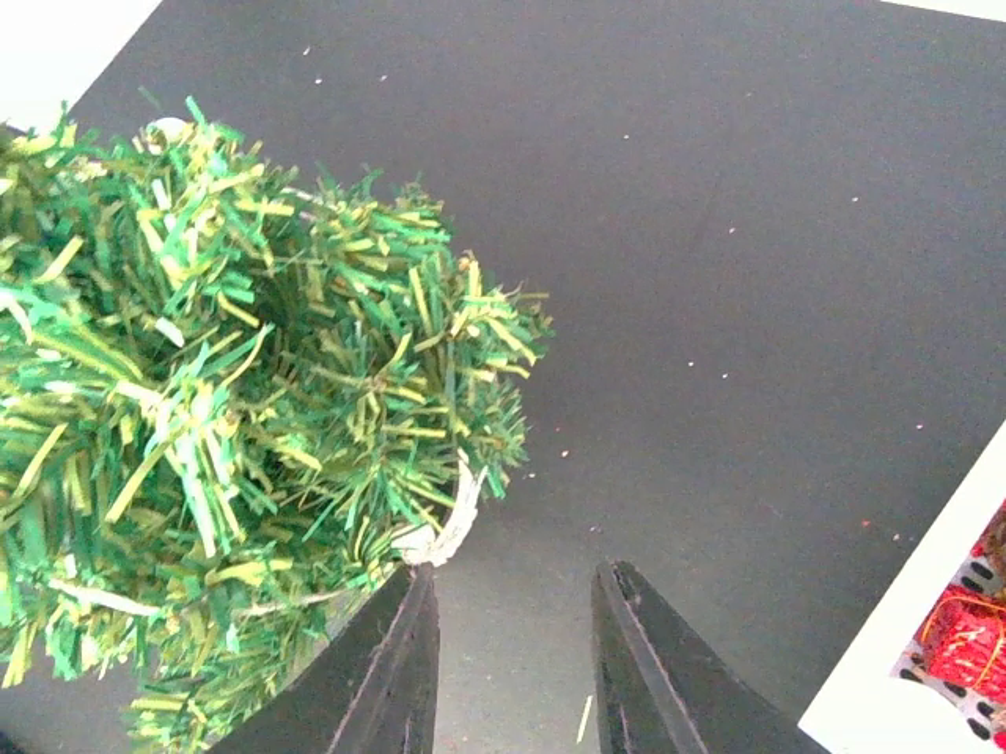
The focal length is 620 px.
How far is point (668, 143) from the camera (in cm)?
44.0
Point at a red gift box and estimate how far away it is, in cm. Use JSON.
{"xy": [962, 636], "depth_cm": 26.7}
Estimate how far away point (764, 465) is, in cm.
35.0
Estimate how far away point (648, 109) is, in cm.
45.4
